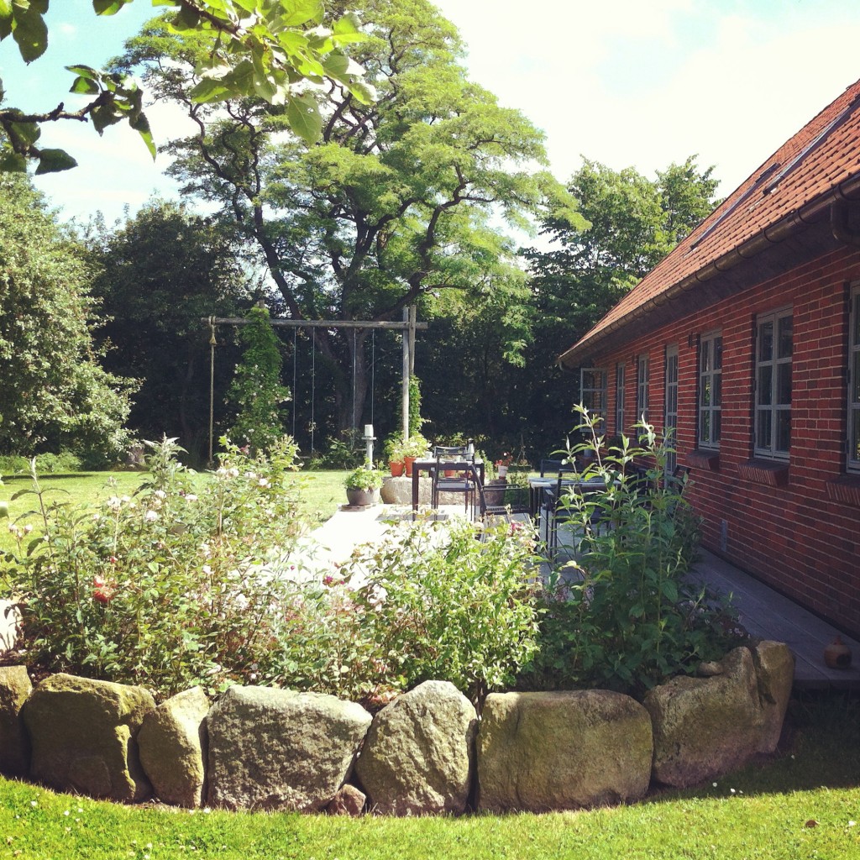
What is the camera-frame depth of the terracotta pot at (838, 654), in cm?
410.9
